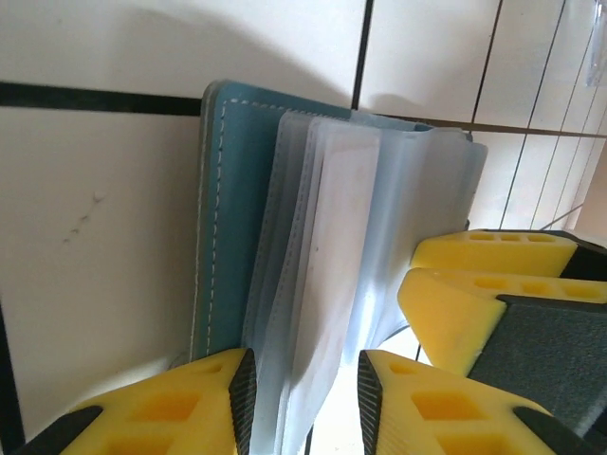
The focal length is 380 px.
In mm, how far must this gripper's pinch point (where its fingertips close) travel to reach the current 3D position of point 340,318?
21

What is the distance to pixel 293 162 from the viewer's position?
0.080 metres

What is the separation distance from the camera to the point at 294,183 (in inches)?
3.18

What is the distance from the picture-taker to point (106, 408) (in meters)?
0.064

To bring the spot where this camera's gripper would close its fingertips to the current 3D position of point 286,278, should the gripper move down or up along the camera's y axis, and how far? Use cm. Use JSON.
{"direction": "up", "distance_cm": 2.3}

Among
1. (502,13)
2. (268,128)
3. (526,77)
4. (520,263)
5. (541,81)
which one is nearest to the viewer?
(268,128)

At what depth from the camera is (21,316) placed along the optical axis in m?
0.072

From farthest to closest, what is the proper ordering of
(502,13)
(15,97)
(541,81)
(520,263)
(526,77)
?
(541,81)
(526,77)
(502,13)
(520,263)
(15,97)

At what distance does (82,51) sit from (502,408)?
0.315 ft

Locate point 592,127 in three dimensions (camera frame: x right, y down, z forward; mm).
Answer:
(336, -118, 429)

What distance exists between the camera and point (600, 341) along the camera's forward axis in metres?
0.099

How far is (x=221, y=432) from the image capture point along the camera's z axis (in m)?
0.065

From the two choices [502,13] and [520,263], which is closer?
[520,263]

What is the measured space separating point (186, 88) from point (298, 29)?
3.6cm

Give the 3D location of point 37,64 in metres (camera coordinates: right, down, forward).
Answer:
(-0.044, -0.028, 0.062)

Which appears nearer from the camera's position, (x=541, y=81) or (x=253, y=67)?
(x=253, y=67)

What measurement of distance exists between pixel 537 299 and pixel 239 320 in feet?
0.279

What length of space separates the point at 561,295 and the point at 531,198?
0.255m

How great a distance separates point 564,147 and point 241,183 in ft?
1.293

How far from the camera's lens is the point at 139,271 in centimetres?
8.7

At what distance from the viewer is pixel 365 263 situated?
129 millimetres

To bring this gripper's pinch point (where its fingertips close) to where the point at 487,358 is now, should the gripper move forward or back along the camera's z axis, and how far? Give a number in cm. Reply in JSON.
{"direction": "forward", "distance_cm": 1.9}

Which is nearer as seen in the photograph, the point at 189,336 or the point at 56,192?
the point at 56,192

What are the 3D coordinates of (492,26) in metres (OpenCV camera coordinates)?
(0.090, -0.096, 0.175)

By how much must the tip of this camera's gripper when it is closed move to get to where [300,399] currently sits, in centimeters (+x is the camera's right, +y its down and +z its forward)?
(-0.2, 1.2, 0.7)

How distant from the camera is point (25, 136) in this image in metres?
0.064

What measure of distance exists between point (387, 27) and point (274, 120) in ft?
0.214
